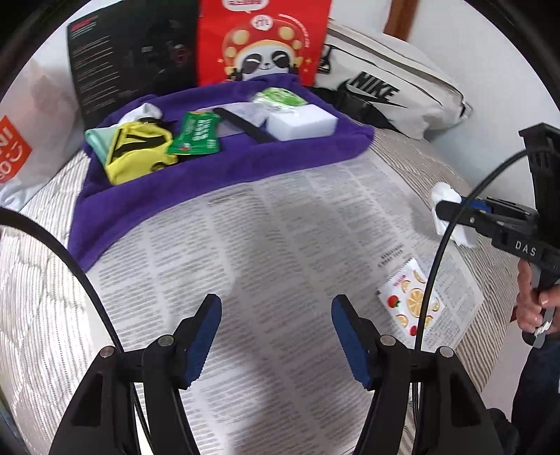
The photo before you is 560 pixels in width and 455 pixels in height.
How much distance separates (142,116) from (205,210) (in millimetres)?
184

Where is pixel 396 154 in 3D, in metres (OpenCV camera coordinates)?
(0.202, -0.149, 0.299)

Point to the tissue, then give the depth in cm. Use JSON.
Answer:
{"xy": [445, 194], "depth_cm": 15.6}

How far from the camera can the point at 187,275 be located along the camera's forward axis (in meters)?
0.152

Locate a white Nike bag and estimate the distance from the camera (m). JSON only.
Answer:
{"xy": [392, 91], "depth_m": 0.293}

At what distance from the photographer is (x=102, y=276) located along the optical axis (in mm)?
138

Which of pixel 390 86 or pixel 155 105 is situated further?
pixel 390 86

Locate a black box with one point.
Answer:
(129, 52)

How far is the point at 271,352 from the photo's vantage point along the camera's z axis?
132 millimetres

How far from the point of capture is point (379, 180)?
244mm

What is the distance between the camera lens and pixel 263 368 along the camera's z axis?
125 mm

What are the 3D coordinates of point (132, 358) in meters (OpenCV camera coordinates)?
(-0.058, 0.046, 0.063)

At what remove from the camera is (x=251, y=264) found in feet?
0.539

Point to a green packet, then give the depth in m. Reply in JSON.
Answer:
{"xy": [196, 134], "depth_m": 0.214}

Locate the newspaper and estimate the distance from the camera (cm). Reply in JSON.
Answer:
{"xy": [280, 228], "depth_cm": 18.6}

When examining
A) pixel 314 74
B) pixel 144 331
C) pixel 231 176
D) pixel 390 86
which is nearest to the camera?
pixel 144 331

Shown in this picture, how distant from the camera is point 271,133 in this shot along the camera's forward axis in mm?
255

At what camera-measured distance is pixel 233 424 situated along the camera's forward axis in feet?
0.331

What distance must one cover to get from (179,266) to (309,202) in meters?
0.132

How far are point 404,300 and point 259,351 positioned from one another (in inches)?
5.09

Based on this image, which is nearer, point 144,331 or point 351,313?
point 351,313

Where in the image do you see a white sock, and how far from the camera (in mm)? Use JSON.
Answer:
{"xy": [147, 110], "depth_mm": 219}
